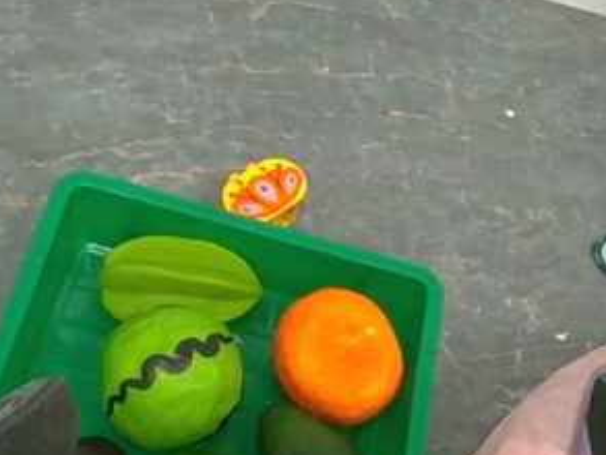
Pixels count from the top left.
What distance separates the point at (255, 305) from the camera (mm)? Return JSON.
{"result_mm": 589}
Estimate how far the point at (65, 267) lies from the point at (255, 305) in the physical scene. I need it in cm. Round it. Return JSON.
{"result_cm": 12}
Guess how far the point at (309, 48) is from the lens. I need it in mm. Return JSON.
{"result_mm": 730}
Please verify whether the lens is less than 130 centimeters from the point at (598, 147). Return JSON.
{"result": true}
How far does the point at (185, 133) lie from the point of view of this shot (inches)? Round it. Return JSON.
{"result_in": 26}
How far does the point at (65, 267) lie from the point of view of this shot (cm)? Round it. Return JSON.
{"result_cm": 56}
